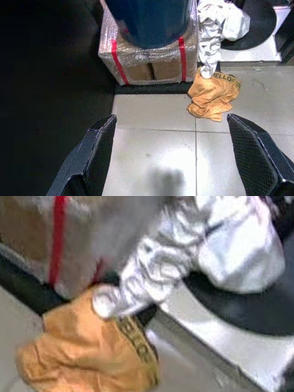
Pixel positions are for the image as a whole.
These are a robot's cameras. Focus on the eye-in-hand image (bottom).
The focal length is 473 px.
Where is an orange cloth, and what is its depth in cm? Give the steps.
Position in the image: (88, 364)
Edges: (32, 388), (142, 328)
Size in the image = √((142 − 32)² + (388 − 328)²) = 125 px
Real size ≈ 19.8 cm
Distance from the camera = focal length × real size / size in the image = 473 × 19.8 / 125 = 74.9 cm
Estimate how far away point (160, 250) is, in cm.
75.4
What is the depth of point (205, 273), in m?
0.740
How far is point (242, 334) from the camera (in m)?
0.785
